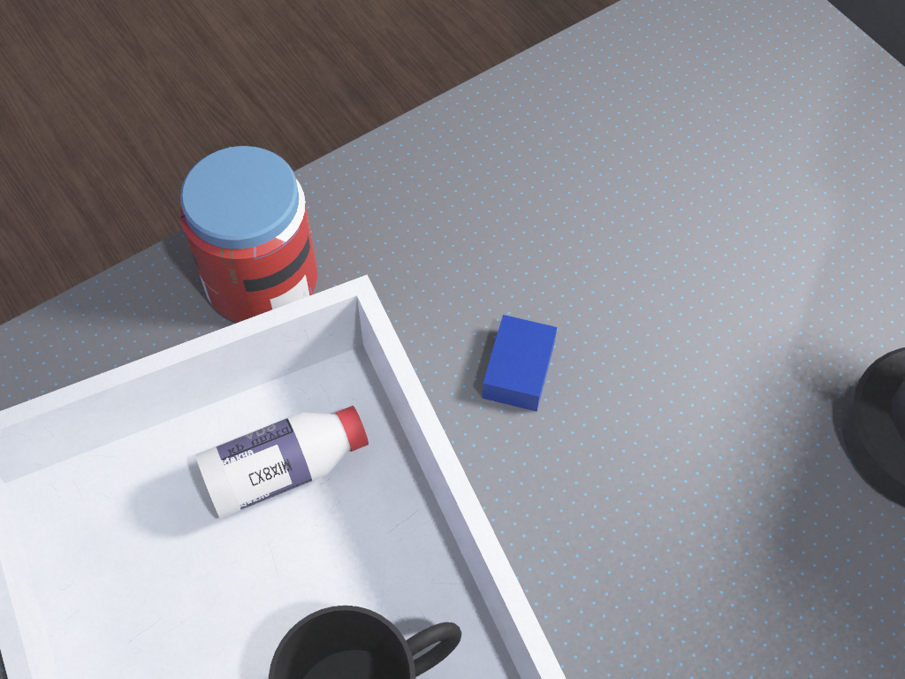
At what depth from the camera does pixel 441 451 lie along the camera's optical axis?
75.5 centimetres

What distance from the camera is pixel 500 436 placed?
2.765 feet

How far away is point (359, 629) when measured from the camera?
713 millimetres

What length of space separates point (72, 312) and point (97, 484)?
150mm

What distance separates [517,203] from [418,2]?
1.467 meters

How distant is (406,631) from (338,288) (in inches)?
9.45

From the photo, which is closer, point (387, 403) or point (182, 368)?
point (182, 368)

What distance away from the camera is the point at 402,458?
830 mm

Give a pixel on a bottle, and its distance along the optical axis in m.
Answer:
(278,457), 0.781 m

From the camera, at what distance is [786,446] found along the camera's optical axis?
0.840 metres

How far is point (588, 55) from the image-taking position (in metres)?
1.026

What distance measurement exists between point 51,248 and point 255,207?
4.359 ft

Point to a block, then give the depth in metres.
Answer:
(519,362), 0.845 metres

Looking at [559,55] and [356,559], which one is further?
[559,55]

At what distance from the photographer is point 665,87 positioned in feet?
3.307

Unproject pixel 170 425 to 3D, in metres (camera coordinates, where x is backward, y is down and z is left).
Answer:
(-0.842, 0.063, 0.206)

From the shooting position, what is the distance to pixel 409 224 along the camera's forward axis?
93.5 cm

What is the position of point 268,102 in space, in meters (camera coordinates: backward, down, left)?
(-2.167, -0.443, 0.345)

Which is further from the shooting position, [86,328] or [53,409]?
[86,328]
